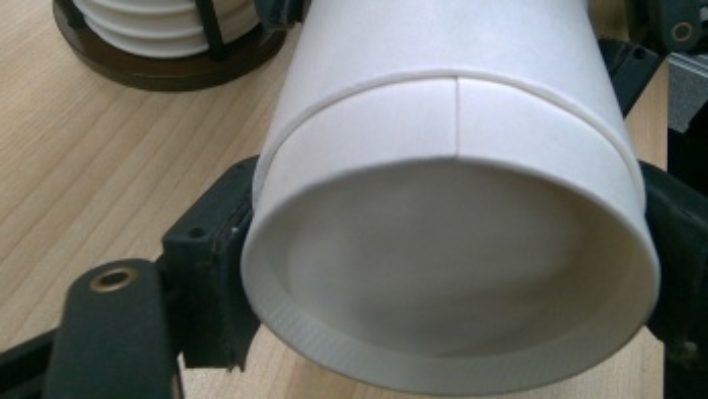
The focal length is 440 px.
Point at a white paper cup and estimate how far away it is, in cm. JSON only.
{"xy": [448, 261], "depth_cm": 7.9}
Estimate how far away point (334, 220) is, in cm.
7.5
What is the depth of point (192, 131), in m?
0.195
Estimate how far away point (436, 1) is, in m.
0.072
